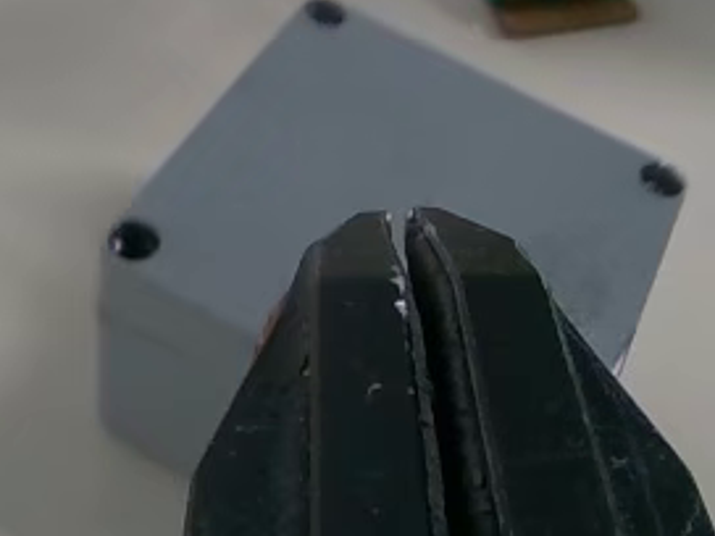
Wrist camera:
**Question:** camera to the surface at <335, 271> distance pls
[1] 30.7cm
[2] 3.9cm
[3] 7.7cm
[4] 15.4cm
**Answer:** 3

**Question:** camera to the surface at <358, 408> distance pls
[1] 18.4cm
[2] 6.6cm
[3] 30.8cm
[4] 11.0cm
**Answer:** 2

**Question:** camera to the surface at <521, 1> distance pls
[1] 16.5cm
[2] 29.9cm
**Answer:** 2

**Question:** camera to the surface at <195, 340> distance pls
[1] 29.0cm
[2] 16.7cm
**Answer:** 2

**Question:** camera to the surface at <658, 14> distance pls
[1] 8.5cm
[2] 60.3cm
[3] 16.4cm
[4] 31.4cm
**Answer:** 4

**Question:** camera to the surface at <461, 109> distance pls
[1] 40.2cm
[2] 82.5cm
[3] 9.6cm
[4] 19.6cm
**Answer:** 4

